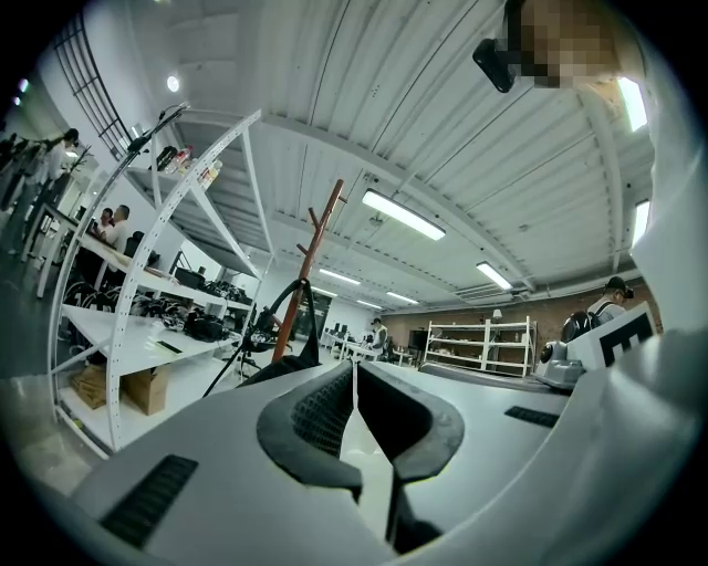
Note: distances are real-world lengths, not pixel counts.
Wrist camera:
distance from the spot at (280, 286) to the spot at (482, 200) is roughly 5.29 m
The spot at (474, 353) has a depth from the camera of 3.70 m.
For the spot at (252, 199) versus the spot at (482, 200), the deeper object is the spot at (482, 200).
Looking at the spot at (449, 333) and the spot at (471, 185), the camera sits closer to the spot at (471, 185).
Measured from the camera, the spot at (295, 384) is 0.07 m away.
